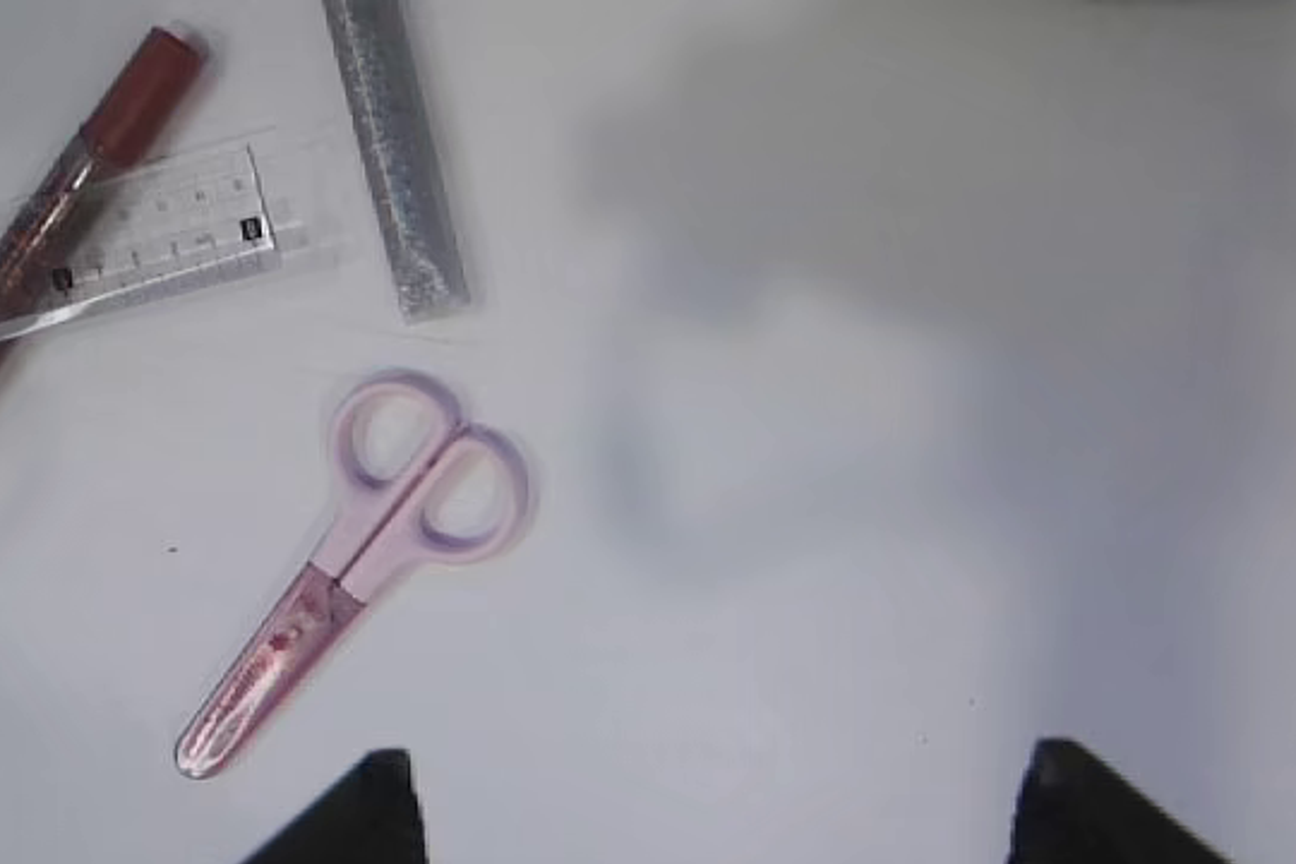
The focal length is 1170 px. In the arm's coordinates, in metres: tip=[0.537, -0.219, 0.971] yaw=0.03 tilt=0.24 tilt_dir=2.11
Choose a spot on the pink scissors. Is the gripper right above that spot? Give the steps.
Pink scissors: at (385, 534)
Spot straight below the gripper: (782, 480)
Error right in the picture ~ -0.100 m
Error up in the picture ~ -0.014 m
Picture right, in the arm's axes = (cos(yaw), sin(yaw)) = (cos(0.03), sin(0.03)) = (1.000, 0.030)
Picture up, in the arm's axes = (-sin(yaw), cos(yaw)) = (-0.030, 1.000)
Move = error right * picture right + error up * picture up = -0.100 * (1.000, 0.030) + (-0.014) * (-0.030, 1.000) = (-0.100, -0.017) m
Target = tip + move = (0.537, -0.219) + (-0.100, -0.017) = (0.437, -0.236) m
Distance to move = sqrt((-0.100)**2 + (-0.017)**2) = 0.101 m
Lined up (within 0.02 m)? 0.101 >= 0.02, so no
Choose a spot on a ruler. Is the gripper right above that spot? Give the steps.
Ruler: at (186, 226)
Spot straight below the gripper: (782, 480)
Error right in the picture ~ -0.143 m
Error up in the picture ~ 0.060 m
Picture right, in the arm's axes = (cos(yaw), sin(yaw)) = (cos(0.03), sin(0.03)) = (1.000, 0.030)
Picture up, in the arm's axes = (-sin(yaw), cos(yaw)) = (-0.030, 1.000)
Move = error right * picture right + error up * picture up = -0.143 * (1.000, 0.030) + 0.060 * (-0.030, 1.000) = (-0.145, 0.056) m
Target = tip + move = (0.537, -0.219) + (-0.145, 0.056) = (0.392, -0.163) m
Distance to move = sqrt((-0.145)**2 + 0.056**2) = 0.155 m
Lined up (within 0.02 m)? 0.155 >= 0.02, so no
